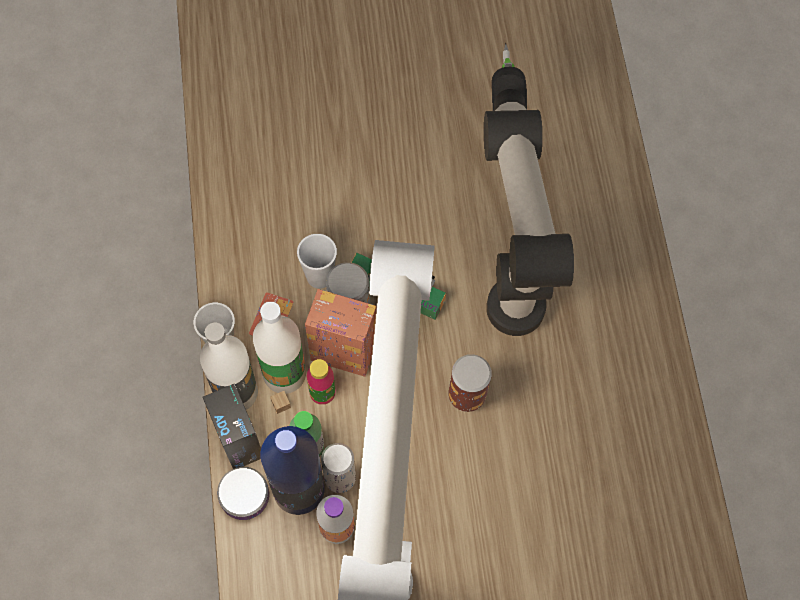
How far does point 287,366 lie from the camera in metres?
2.022

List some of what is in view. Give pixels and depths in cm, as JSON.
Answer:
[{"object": "can", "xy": [243, 493], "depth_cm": 204.6}]

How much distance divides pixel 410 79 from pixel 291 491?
0.891 metres

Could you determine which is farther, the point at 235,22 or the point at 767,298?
the point at 767,298

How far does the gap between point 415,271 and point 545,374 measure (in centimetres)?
54.8

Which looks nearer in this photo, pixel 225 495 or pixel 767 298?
pixel 225 495

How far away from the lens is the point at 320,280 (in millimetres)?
2178

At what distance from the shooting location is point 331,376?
6.751 feet

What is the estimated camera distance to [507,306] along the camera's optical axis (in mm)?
2141

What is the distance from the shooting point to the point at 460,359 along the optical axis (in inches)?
80.64

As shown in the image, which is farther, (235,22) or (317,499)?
(235,22)

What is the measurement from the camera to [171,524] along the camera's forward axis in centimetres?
284.7

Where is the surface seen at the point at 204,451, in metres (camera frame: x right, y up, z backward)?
(-0.463, -0.359, -2.912)

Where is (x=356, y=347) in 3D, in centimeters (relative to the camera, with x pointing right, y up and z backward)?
(-7.2, -7.9, -203.1)

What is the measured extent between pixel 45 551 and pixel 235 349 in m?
1.149

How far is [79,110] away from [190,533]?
1.178 metres

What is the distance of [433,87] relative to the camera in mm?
2385

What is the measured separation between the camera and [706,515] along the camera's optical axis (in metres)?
2.079
